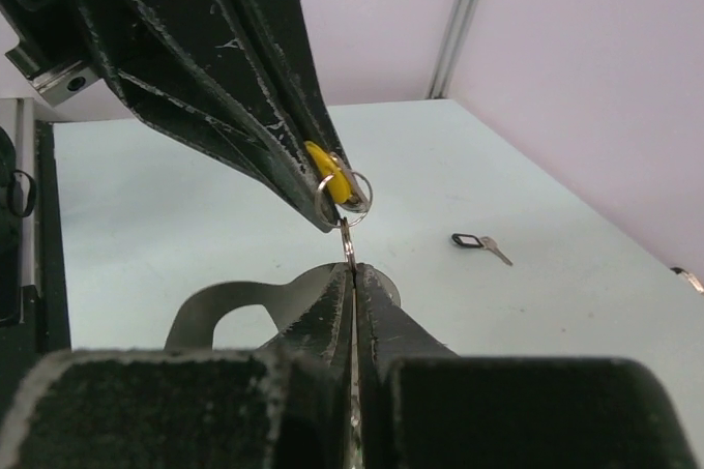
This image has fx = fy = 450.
Measured only along the gripper's pointing direction, how far away from the fingertips is the yellow tag at column 339, row 186? Report lengths in centimeters.
1.1 cm.

Relative to the gripper, how far over to the left or right is the yellow tag at column 339, row 186? Report lengths in centimeters.
Left by 0.5 cm.

